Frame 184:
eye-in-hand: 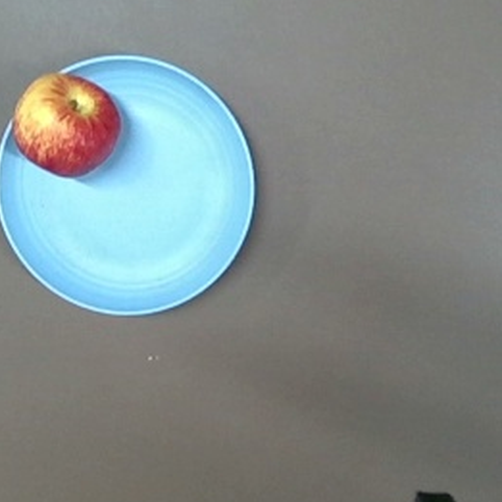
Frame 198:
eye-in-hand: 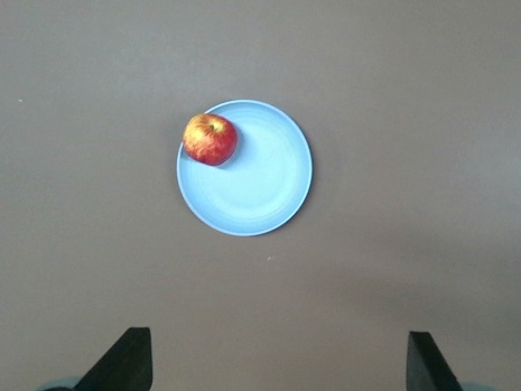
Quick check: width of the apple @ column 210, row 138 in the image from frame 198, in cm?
7.4 cm.
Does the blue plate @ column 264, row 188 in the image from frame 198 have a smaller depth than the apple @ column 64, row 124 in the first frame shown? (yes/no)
No.
